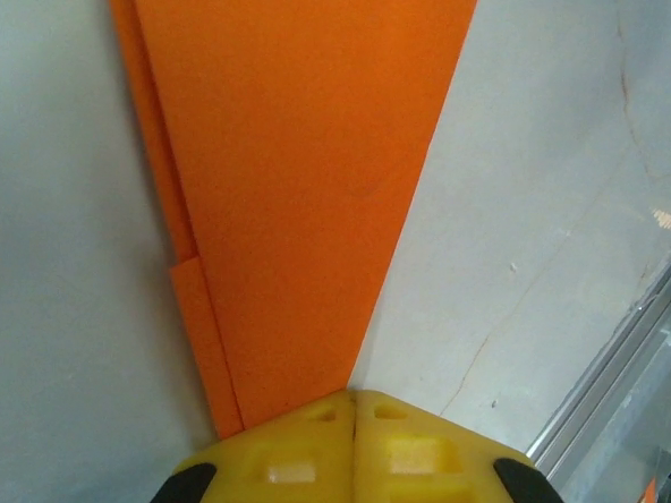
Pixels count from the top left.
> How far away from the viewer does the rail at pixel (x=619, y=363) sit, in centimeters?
22.3 centimeters
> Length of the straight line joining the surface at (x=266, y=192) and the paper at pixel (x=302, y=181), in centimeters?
0.6 centimeters
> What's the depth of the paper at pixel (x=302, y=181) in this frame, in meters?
0.066 meters
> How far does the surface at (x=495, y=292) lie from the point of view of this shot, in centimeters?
11.6 centimeters
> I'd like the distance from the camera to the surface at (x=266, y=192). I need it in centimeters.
6.3 centimeters
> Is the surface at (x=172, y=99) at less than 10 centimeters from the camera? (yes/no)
yes
